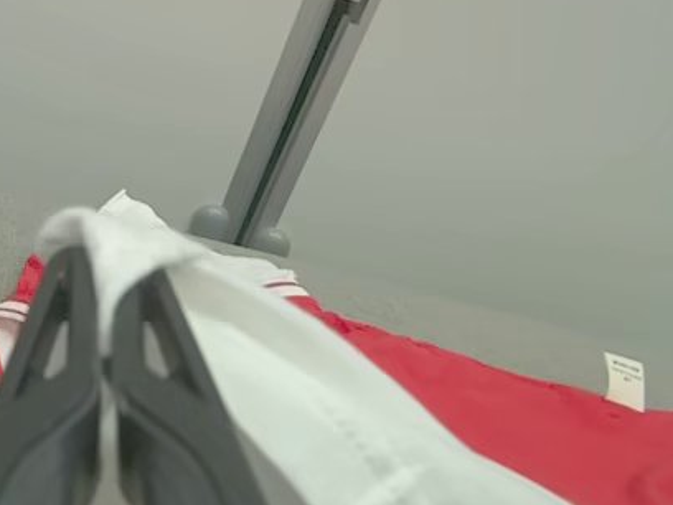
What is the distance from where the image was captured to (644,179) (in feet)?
3.090

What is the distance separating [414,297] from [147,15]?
14.99 inches

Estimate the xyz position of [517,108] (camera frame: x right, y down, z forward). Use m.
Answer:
(0.175, -0.146, 0.869)

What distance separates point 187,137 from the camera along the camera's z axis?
82.3 cm

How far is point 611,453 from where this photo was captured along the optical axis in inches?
18.82

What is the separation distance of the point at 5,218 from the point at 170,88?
36.9 centimetres

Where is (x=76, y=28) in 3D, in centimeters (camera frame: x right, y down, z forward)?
(-24.3, -21.6, 73.6)

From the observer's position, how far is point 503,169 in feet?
2.960

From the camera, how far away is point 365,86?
0.824 m

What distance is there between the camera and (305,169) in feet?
2.814

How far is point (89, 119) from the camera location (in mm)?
787

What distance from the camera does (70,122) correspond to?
784 mm

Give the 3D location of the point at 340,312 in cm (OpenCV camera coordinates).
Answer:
(0.2, 3.7, 51.9)

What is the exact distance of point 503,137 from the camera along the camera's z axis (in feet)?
2.899
